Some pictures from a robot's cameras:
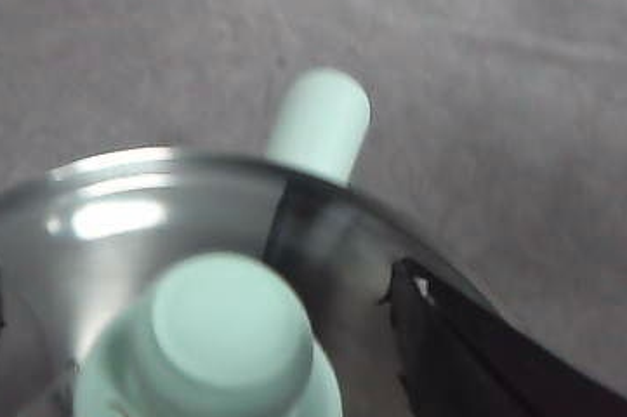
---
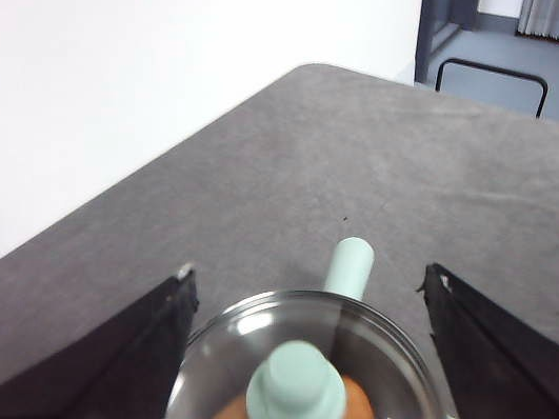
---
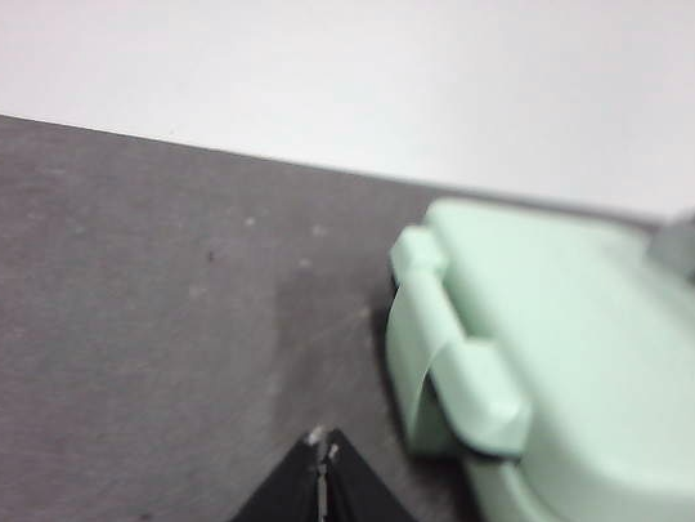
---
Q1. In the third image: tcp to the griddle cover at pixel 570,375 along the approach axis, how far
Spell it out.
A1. eleven centimetres

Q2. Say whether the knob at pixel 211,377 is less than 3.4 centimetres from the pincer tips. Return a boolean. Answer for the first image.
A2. true

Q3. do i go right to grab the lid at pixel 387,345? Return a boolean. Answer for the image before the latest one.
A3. true

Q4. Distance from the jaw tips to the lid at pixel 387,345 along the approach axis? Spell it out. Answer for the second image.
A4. twelve centimetres

